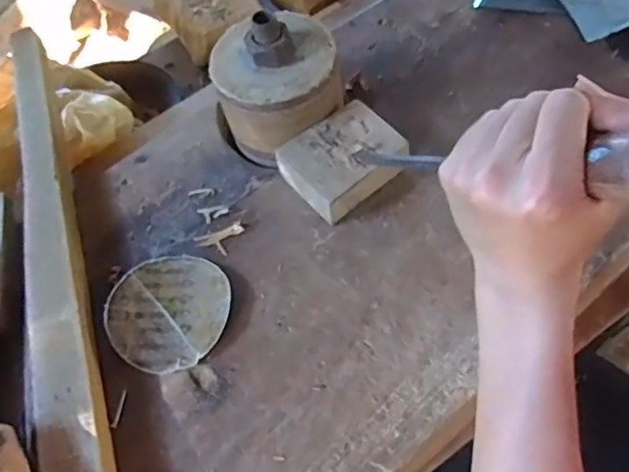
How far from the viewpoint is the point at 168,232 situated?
1.553ft

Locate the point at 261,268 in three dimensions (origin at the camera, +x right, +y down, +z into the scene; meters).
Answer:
(-0.040, 0.025, 0.443)

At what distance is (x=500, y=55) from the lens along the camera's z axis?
52.6cm

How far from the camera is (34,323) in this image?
1.366ft

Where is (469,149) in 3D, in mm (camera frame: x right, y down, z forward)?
(80, -44, 295)

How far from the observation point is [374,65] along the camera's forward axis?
1.773ft

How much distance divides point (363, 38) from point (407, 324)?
0.296 meters

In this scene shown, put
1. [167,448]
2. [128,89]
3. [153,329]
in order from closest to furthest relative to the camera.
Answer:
[167,448]
[153,329]
[128,89]

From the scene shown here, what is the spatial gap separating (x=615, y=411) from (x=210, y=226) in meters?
0.405

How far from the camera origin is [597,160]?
24.7cm

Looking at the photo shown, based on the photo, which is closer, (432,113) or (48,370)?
(48,370)

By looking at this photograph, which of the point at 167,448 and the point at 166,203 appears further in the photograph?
the point at 166,203

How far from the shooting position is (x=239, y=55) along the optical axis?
1.535ft

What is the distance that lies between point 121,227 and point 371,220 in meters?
0.204

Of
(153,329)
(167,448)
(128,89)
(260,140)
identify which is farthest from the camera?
(128,89)

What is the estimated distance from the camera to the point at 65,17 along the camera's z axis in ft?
6.270

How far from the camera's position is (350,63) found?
545 mm

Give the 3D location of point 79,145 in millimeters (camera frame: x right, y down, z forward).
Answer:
(-210, -81, 535)

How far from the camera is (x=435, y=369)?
387 mm

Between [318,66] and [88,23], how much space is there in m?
1.720

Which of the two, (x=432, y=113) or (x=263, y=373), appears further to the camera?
(x=432, y=113)

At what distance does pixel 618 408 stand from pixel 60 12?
77.79 inches

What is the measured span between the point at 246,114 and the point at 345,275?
0.485 ft
